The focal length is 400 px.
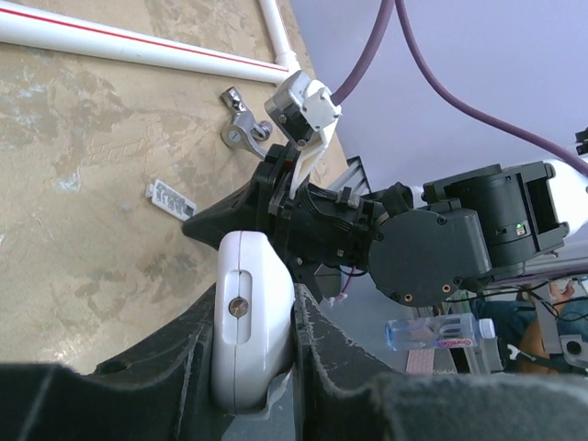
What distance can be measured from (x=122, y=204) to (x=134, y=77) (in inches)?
4.86

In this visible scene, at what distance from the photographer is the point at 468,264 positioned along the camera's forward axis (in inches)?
8.78

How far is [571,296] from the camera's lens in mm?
753

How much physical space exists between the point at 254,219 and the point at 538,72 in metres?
0.61

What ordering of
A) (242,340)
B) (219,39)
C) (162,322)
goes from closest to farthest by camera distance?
(242,340) < (162,322) < (219,39)

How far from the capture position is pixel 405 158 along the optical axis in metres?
0.80

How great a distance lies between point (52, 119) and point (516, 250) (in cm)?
33.8

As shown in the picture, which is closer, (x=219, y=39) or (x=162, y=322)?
(x=162, y=322)

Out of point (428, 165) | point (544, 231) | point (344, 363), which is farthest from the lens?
point (428, 165)

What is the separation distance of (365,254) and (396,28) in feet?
1.90

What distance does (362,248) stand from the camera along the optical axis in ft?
0.97

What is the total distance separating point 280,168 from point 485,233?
149 millimetres

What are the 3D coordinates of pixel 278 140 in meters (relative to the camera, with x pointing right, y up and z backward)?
(-0.022, 0.114, -0.559)

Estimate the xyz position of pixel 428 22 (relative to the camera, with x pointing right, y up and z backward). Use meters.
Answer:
(0.234, 0.345, -0.691)

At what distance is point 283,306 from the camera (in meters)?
0.11

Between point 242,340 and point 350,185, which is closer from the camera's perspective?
point 242,340

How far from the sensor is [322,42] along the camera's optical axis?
770 millimetres

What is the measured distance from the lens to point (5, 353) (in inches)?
8.77

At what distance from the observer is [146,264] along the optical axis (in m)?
0.32

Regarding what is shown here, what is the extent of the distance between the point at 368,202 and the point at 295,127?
0.303 feet

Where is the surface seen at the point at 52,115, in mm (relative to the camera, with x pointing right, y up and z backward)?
(-175, 76, -280)

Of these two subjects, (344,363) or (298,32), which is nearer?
(344,363)

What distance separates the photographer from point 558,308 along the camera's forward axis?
76.8 cm
